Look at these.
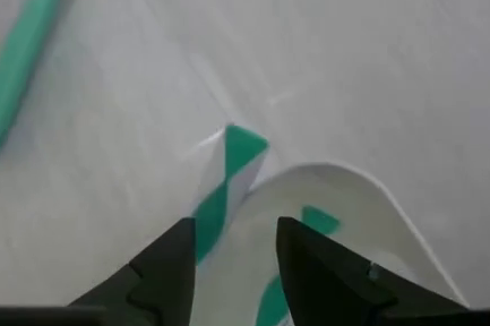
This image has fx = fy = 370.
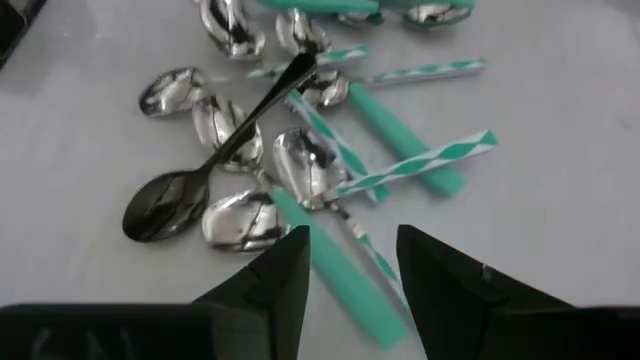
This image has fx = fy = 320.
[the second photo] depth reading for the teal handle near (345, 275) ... 0.179 metres
